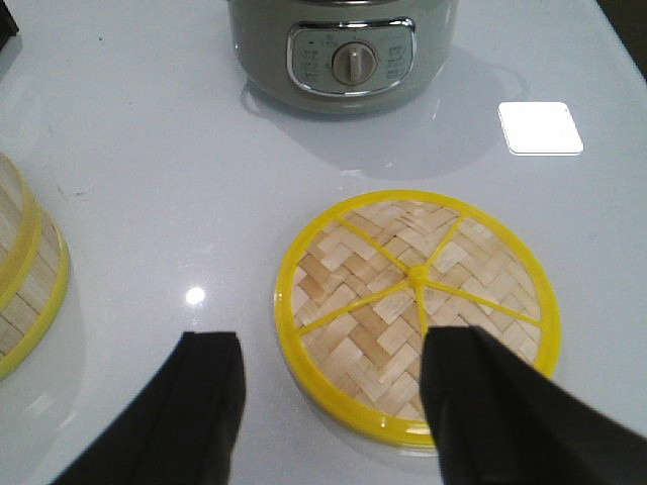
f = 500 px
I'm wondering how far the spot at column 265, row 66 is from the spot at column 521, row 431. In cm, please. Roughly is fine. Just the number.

48

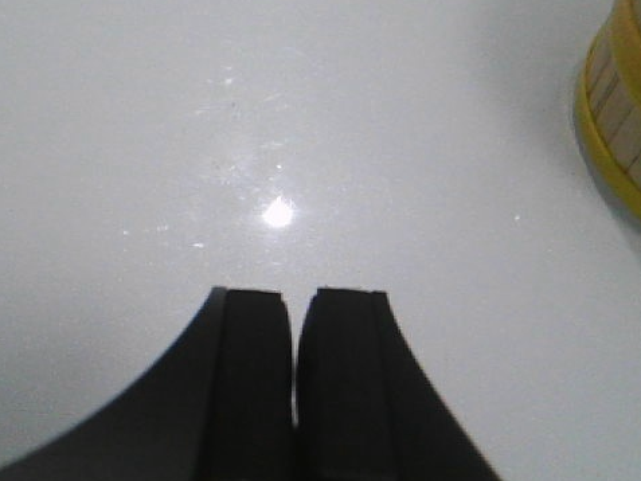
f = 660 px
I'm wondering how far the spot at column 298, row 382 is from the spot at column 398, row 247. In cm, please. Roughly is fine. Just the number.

24

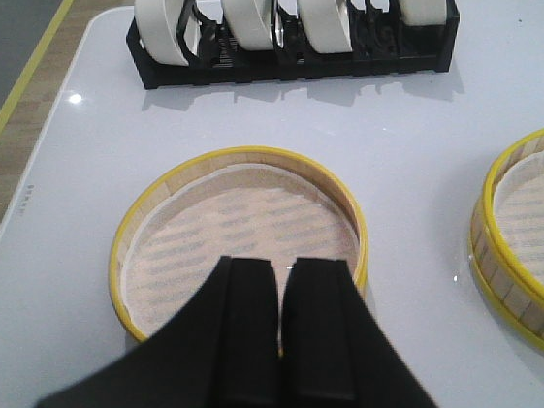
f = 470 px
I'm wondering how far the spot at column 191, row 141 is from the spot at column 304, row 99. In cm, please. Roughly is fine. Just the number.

15

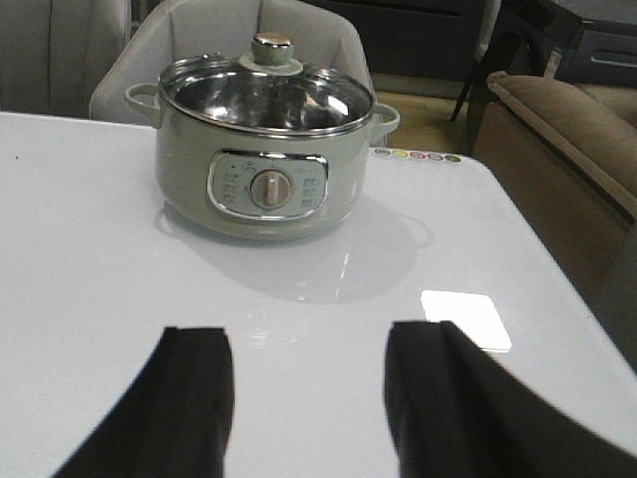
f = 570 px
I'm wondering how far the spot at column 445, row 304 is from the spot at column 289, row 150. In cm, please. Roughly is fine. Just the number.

22

